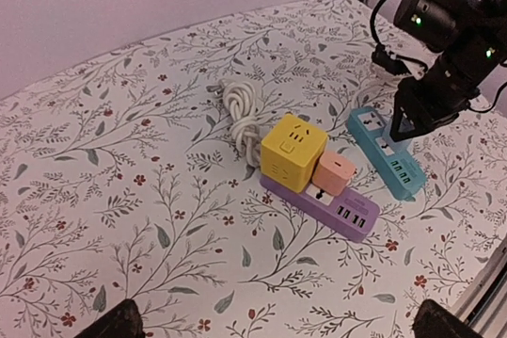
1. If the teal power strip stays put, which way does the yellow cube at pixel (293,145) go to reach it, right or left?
right
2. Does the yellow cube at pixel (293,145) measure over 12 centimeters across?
no
